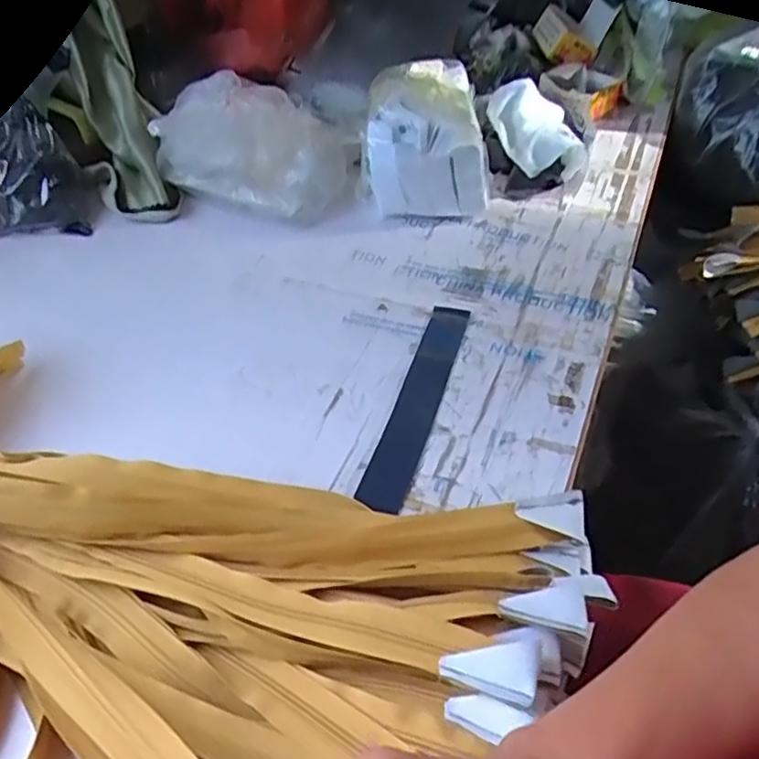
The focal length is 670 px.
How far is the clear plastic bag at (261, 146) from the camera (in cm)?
79.8
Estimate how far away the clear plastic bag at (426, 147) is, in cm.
79.7
